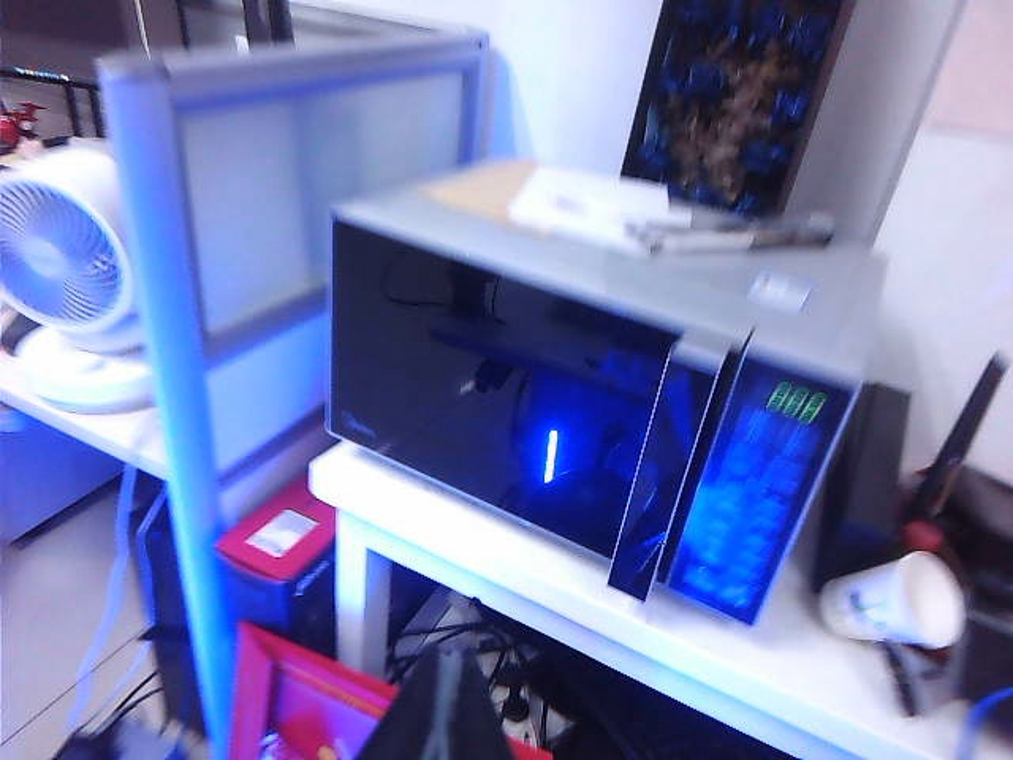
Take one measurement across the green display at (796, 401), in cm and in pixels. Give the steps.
Actual size ≈ 3.4 cm
Edges: (771, 391), (819, 410)
Apparent size = √((819 - 771)² + (410 - 391)²) = 52 px
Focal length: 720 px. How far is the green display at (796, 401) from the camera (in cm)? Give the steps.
Distance = focal length × actual size / apparent size = 720 × 3.4 / 52 = 47.1 cm
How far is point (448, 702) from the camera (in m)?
0.087
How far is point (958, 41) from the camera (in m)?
0.713
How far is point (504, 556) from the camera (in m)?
0.683
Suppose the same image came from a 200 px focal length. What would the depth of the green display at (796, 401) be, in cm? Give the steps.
Distance = focal length × actual size / apparent size = 200 × 3.4 / 52 = 13.1 cm
